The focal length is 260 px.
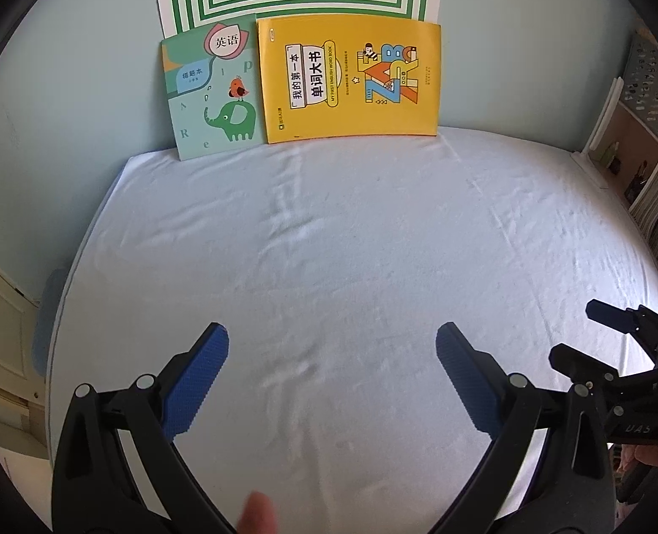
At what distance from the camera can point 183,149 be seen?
399 millimetres

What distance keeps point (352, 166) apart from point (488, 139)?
358 millimetres

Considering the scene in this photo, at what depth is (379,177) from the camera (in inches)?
14.43

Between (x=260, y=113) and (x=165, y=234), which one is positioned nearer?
(x=165, y=234)

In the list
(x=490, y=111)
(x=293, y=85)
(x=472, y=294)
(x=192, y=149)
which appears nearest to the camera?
(x=472, y=294)

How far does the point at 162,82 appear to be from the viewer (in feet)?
1.066

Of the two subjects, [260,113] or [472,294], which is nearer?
[472,294]

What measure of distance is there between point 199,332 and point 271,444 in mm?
134

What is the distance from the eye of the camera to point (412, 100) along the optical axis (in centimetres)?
39.2

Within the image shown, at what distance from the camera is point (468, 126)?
0.478m

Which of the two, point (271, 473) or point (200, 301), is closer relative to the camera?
point (271, 473)

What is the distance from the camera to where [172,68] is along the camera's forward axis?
11.58 inches

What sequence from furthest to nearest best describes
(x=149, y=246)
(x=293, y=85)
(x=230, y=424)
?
(x=293, y=85) → (x=149, y=246) → (x=230, y=424)

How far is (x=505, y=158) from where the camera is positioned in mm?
416

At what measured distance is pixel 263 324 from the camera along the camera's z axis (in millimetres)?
250

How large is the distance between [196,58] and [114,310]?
42.0 cm

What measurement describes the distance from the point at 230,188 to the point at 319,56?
0.883 feet

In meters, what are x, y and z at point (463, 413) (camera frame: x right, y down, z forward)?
(0.126, 0.140, 0.194)

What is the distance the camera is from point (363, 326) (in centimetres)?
24.8

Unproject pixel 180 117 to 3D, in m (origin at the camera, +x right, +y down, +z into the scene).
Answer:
(-0.273, -0.269, 0.360)

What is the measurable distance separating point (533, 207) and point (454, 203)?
172 mm

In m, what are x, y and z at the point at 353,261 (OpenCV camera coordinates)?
(0.027, -0.006, 0.288)

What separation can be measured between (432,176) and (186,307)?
38.9 centimetres
